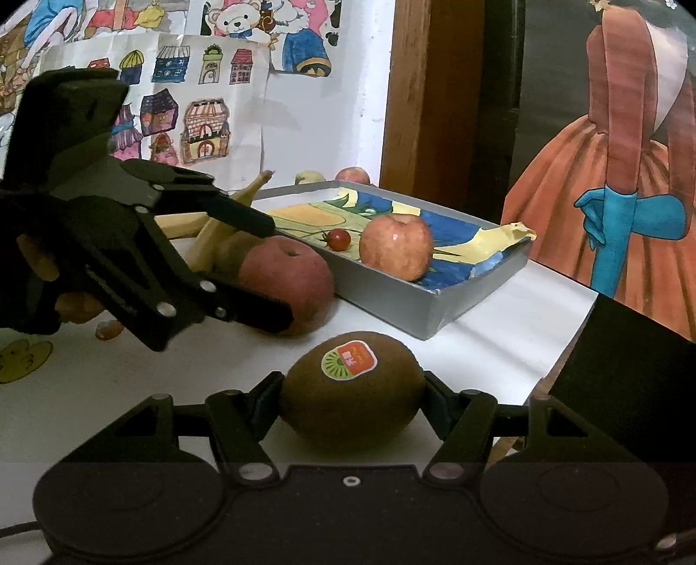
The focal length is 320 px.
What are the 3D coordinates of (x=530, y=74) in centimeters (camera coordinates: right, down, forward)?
(37.8, -47.4, 48.2)

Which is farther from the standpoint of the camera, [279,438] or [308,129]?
[308,129]

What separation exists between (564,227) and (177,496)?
0.734 meters

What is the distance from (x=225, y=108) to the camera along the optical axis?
0.415m

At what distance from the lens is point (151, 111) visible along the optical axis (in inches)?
13.21

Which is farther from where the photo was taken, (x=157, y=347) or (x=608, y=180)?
(x=608, y=180)

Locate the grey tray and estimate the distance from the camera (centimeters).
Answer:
(429, 313), 20.7 centimeters

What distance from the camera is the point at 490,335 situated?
0.238 meters

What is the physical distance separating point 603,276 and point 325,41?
716 millimetres

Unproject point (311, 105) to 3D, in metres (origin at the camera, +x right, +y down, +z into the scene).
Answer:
(-0.072, -0.353, 0.515)

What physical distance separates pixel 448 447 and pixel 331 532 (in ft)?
0.116

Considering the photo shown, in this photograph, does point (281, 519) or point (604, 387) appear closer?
point (281, 519)

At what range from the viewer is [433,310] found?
0.671ft

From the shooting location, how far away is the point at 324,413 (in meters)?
0.108

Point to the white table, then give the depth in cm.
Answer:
(478, 347), 21.9 cm

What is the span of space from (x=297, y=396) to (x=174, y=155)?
44.7cm

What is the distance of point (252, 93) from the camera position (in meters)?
0.433

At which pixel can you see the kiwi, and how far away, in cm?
(351, 393), 10.8 cm

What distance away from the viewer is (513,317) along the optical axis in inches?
10.56

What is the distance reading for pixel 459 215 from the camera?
1.404ft
